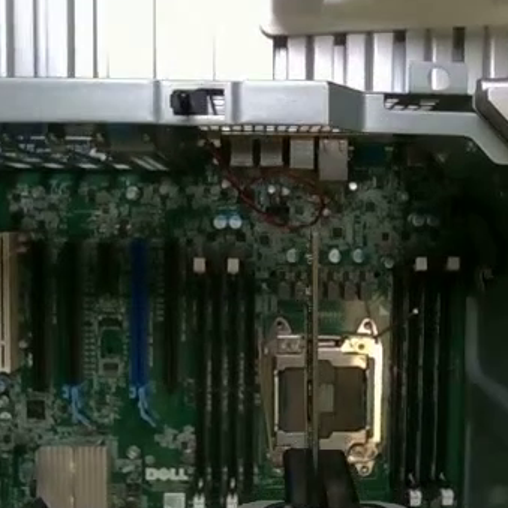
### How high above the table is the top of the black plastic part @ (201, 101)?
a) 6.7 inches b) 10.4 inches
a

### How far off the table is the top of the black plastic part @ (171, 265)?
0.7 inches

